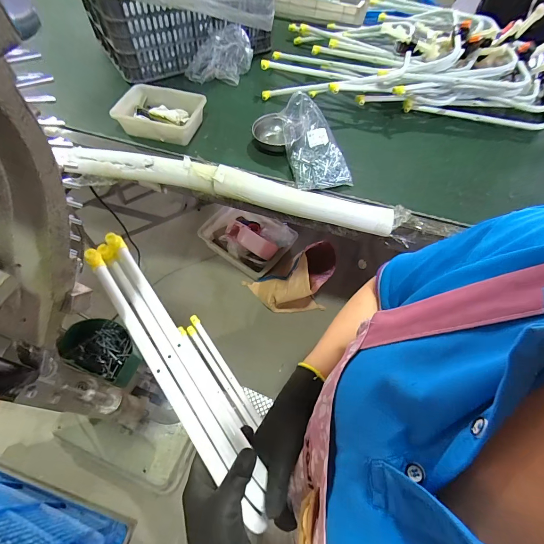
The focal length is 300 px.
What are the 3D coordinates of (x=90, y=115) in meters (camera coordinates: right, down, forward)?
(-0.548, -0.473, 0.904)

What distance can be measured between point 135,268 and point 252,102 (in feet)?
2.829

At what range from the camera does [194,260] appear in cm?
186.6

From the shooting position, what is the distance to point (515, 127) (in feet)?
3.352

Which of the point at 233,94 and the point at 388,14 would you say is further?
the point at 388,14

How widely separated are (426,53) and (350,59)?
0.262 metres

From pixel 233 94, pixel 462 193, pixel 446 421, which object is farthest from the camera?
pixel 233 94

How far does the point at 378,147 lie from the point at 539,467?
971 mm

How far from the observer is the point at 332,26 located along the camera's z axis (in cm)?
138.6

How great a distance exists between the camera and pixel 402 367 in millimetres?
216

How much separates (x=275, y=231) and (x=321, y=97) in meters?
0.746

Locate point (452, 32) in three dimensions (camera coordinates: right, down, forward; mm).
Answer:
(651, -863, 1080)

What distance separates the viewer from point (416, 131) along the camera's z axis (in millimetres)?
1013

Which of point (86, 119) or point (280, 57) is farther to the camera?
point (280, 57)

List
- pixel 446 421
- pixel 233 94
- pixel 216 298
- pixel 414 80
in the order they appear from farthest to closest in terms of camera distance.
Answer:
pixel 216 298, pixel 233 94, pixel 414 80, pixel 446 421

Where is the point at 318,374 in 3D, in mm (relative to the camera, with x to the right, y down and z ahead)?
(59, 128, 374)

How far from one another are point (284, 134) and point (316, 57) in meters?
0.457

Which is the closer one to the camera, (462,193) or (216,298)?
(462,193)

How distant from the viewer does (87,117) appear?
898 millimetres

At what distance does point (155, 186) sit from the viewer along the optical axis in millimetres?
891

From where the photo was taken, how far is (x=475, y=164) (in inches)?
36.39

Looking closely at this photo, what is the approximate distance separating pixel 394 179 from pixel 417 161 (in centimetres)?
11.2

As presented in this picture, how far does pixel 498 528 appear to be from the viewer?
14.9 cm
